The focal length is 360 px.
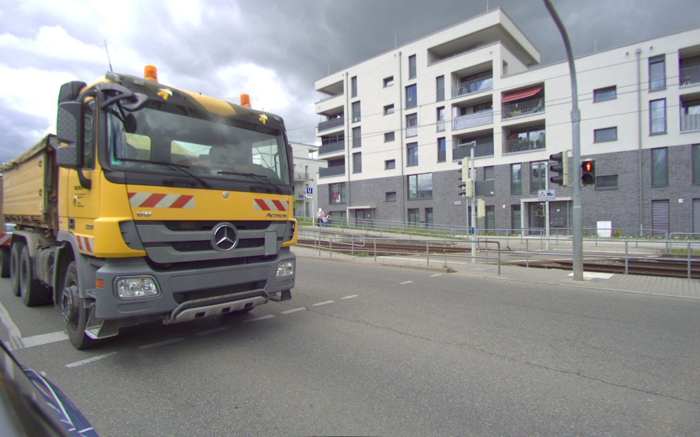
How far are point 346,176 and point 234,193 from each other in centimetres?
3856

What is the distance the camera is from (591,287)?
304 inches

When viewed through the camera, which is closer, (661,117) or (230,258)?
(230,258)

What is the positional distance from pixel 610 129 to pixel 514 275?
23.1 m

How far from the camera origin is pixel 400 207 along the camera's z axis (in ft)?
124

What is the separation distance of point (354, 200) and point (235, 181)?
3751 centimetres

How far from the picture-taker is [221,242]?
14.9 feet

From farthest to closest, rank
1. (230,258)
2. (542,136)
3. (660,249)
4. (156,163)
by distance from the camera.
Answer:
(542,136) → (660,249) → (156,163) → (230,258)

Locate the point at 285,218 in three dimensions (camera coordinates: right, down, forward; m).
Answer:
(-0.86, 0.02, 5.28)

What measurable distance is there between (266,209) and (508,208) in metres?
29.4

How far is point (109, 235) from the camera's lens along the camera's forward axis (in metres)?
3.59

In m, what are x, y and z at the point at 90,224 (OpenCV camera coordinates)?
(-2.52, 0.07, 3.60)

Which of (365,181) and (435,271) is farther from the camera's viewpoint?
(365,181)

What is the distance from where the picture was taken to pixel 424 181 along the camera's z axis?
40802 mm

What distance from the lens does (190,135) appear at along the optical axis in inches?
238

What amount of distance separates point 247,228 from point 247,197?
40cm

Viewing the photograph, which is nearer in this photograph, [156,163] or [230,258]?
[230,258]

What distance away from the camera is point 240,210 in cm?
463

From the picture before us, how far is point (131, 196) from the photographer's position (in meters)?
3.82

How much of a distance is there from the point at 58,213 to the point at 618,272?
43.7ft

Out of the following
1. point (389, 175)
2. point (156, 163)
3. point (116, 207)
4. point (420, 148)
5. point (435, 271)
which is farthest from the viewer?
point (389, 175)

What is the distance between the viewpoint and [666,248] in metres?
17.3

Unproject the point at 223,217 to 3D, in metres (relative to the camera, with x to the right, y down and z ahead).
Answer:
(-1.49, 0.00, 4.46)
